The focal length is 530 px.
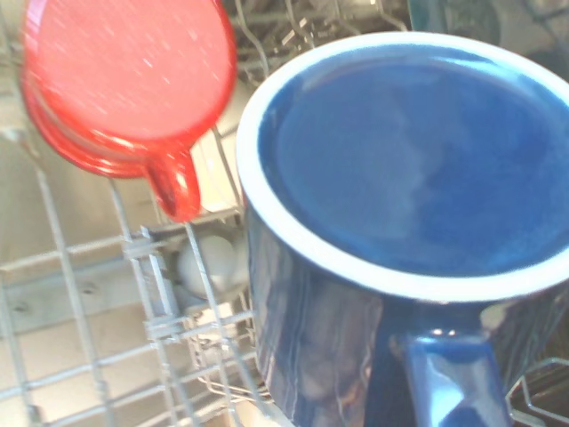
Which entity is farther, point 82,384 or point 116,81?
point 82,384

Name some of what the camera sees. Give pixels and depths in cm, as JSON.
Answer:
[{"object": "red mug", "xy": [124, 84], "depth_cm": 19.8}]

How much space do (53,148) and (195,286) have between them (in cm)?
10.0

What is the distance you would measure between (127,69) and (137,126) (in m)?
0.021

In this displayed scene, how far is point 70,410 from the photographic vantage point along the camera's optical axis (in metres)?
0.561

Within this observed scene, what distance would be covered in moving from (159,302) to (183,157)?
9.6cm

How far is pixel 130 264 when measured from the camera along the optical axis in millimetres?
309

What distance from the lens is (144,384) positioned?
2.018 ft

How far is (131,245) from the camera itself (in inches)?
10.86

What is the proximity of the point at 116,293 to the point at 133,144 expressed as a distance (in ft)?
0.435

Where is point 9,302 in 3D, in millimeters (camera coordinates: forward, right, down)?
(291, -153, 46)

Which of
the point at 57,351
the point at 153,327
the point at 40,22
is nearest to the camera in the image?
the point at 40,22

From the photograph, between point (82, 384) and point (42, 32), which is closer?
point (42, 32)

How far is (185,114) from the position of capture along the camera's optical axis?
0.207 m

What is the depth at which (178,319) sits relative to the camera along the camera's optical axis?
0.886 feet

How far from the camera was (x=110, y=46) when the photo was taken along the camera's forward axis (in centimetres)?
19.5

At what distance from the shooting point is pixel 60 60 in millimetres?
189

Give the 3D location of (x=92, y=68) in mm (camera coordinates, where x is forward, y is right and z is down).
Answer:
(193, -72, -53)
